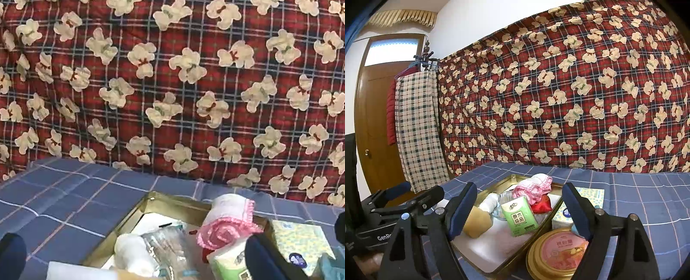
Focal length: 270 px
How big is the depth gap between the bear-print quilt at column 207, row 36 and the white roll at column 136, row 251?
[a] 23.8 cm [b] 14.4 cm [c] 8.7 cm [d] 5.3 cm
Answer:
[a] 23.8 cm
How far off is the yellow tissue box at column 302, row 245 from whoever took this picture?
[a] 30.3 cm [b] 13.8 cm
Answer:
[a] 30.3 cm
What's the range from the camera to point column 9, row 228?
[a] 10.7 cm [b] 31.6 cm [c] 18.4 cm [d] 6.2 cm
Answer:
[b] 31.6 cm
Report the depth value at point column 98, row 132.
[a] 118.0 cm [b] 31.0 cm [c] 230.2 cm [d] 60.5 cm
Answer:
[d] 60.5 cm
